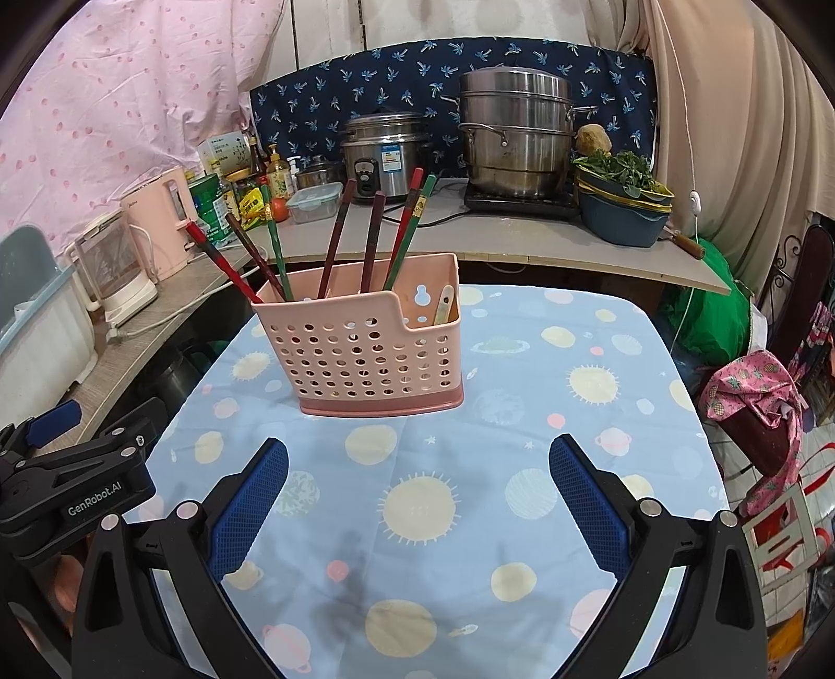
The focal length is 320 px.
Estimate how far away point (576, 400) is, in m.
0.325
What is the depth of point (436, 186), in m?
0.976
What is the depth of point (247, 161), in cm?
94.9
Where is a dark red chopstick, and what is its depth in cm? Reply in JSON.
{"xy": [198, 236], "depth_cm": 19.6}
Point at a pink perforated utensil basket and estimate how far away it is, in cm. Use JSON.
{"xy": [369, 354], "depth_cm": 28.8}
